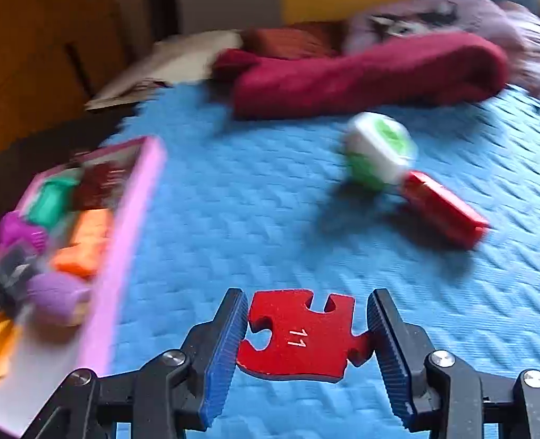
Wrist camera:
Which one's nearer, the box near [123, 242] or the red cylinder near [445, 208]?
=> the red cylinder
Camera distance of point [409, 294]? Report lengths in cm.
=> about 18 centimetres
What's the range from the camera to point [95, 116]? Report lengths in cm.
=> about 58 centimetres
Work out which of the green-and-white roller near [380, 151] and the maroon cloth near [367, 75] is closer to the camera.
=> the green-and-white roller
